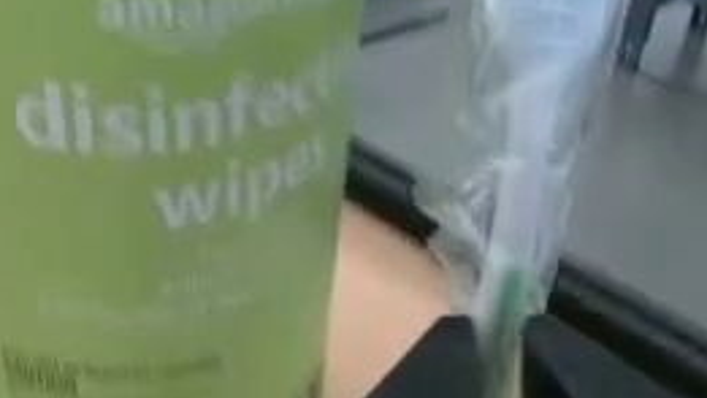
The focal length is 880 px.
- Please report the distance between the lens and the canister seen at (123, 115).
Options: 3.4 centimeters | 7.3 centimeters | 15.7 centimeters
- 15.7 centimeters
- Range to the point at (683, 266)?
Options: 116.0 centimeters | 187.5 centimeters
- 187.5 centimeters
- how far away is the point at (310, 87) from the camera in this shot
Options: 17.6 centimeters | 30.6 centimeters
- 17.6 centimeters
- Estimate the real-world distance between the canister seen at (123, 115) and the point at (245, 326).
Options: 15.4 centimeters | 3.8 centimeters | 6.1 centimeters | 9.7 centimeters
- 6.1 centimeters
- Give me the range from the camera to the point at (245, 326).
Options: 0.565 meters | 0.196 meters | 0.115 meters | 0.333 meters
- 0.196 meters
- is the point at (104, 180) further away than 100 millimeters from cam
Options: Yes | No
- Yes
